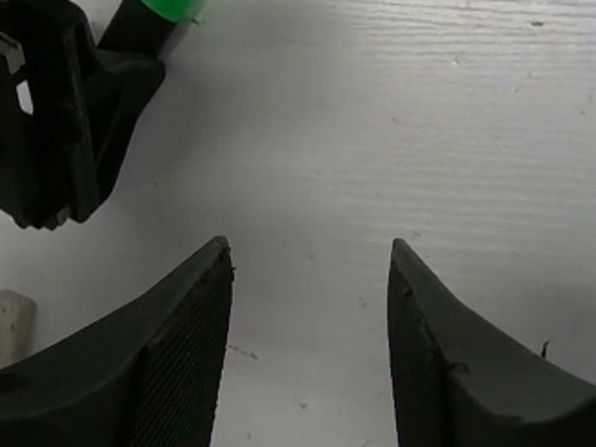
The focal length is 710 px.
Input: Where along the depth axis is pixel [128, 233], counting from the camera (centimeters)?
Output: Estimated at 35.5 centimeters.
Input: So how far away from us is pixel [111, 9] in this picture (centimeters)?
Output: Somewhere near 33.8 centimeters.
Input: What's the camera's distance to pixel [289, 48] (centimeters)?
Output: Pixel [289, 48] sits about 30.9 centimeters away.
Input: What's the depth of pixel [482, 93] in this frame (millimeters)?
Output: 282 millimeters.
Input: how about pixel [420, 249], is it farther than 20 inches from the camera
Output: No
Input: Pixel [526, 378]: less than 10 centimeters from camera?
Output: Yes
